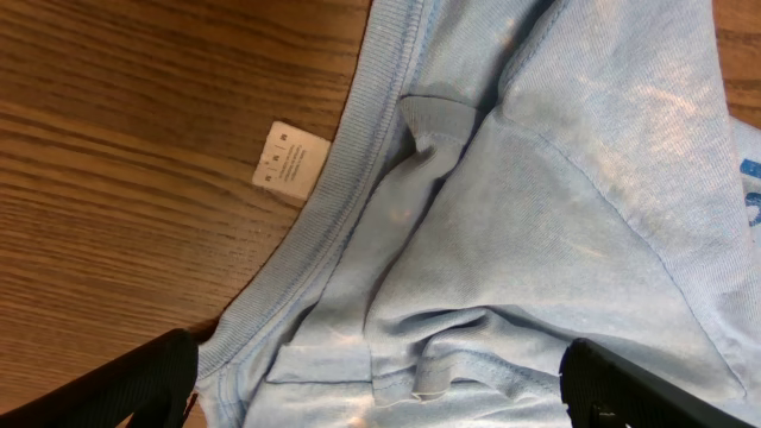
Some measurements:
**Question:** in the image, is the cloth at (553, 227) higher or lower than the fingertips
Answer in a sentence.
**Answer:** In the image, the cloth at (553, 227) appears higher than the fingertips.

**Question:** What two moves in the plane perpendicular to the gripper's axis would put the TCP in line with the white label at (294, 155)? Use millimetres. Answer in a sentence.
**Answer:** Aligning the claw with the white label at (294, 155) in the end effector's frame takes 32 millimetres left and 28 millimetres up.

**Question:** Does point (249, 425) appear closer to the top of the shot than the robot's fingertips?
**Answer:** No.

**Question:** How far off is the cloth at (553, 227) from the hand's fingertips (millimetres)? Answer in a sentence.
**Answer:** The distance separating the cloth at (553, 227) from the fingertips is 87 millimetres.

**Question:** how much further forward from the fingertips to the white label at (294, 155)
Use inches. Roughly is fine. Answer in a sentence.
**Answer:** The remaining forward travel before the fingers are even with the white label at (294, 155) is 3 inches.

